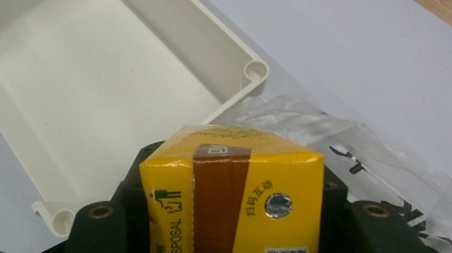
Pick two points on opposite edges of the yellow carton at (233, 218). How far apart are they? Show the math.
Physical size ≈ 4.2 cm
Edge pixels: (150, 218), (318, 218)
Size in the image = 318 - 150 = 168 px
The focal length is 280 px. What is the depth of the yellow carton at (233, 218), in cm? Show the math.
Distance from the camera = focal length · physical size / size in the image = 280 · 4.2 / 168 = 7.0 cm
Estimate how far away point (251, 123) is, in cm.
19.5
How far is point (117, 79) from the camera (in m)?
0.307
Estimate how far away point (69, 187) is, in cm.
27.7
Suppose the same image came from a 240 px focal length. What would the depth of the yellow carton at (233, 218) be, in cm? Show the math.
Distance from the camera = focal length · physical size / size in the image = 240 · 4.2 / 168 = 6.0 cm
